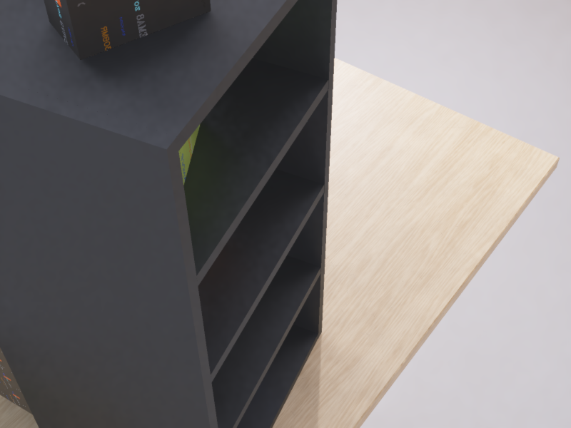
**Tell me if the surface at [312, 331] is farther away than the surface at [281, 37]. Yes or no?**
Yes.

**How far away from the viewer does the surface at [403, 132] sit (centimetres)?**
166 cm.

**In this image, is the surface at [259, 411] over 300 cm away from the camera? Yes or no?**
No.

**How far is the surface at [220, 378] from me, looking through this camera (centimetres)?**
107 cm.

**how far away is the surface at [281, 37] from the surface at [220, 378]
In centimetres, please.**
44 cm.

**I need to know: is the surface at [24, 419] over 200 cm from the camera? Yes or no?**
No.

**Determine whether the surface at [226, 347] is located at a distance greater than 52 cm from the camera. Yes or no?**
Yes.

**Please estimate how far the surface at [312, 331] lies from the surface at [403, 132]. In centimetres, please.**
53 cm.

